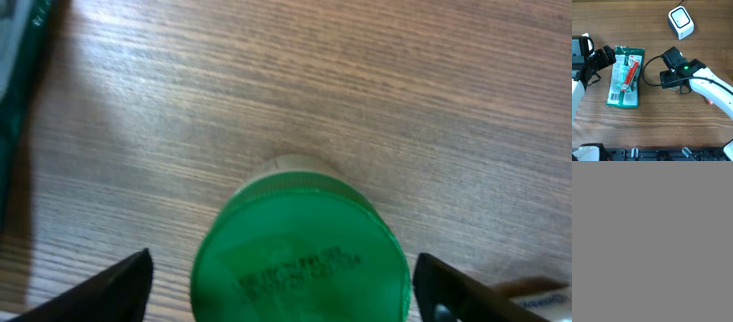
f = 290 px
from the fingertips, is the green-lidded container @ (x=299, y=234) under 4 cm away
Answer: Yes.
